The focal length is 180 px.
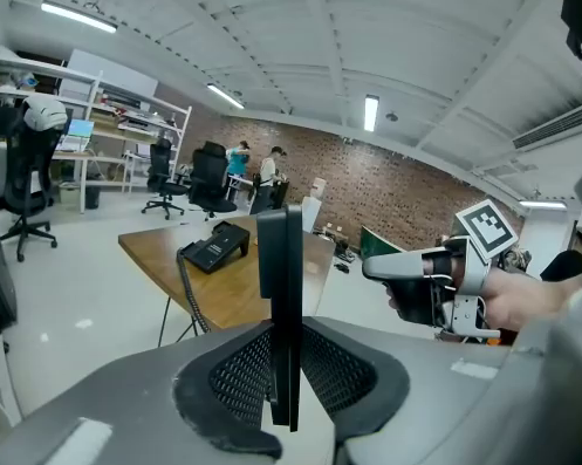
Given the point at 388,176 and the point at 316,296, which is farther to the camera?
the point at 388,176

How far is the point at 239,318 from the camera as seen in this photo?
0.341 metres

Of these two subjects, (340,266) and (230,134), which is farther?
(230,134)

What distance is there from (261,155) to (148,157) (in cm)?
260.9

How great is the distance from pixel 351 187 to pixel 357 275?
75.57 inches

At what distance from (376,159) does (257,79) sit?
2845mm

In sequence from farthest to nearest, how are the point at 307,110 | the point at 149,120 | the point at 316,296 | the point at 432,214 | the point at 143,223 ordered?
the point at 307,110 → the point at 432,214 → the point at 149,120 → the point at 143,223 → the point at 316,296

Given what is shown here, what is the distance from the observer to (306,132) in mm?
3750

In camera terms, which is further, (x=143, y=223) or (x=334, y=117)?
(x=334, y=117)

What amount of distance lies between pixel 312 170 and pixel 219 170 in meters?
2.341

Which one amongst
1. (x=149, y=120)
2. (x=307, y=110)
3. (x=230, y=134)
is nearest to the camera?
(x=149, y=120)

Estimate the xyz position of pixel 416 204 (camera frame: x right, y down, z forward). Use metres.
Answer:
(2.576, -0.544, 3.200)

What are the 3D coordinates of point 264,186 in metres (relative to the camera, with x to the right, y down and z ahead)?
(-0.469, -0.801, 2.990)

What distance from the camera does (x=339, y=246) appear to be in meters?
3.150

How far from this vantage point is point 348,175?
3.595 meters

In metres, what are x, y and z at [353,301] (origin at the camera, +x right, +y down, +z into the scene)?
(0.693, 0.772, 1.867)

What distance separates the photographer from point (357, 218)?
11.994 ft

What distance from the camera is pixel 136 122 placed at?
219.3 centimetres

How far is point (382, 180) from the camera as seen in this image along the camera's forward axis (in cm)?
338.0

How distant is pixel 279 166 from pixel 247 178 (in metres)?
0.924

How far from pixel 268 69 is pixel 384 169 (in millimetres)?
2959

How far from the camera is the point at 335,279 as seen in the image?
2.258m

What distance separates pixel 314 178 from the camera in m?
3.832
